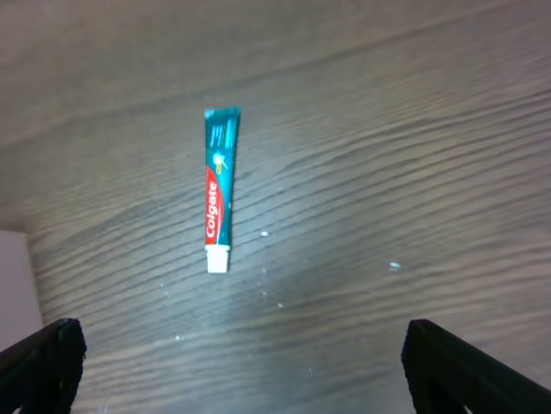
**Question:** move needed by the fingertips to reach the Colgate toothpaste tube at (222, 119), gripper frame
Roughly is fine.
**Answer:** Left 2 centimetres, then up 0 centimetres, then forward 27 centimetres.

